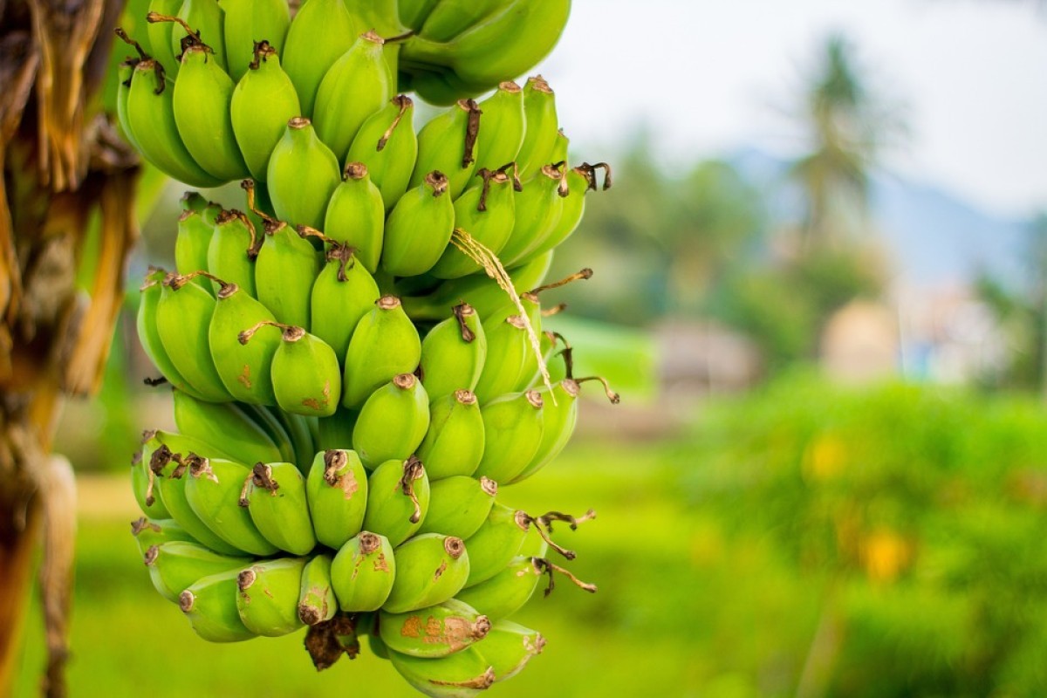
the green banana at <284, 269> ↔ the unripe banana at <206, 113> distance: 10.9 cm
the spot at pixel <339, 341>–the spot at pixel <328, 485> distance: 9.3 cm
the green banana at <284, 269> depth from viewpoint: 89.4 cm
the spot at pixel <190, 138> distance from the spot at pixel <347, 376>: 17.8 cm
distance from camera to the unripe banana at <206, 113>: 90.8 cm
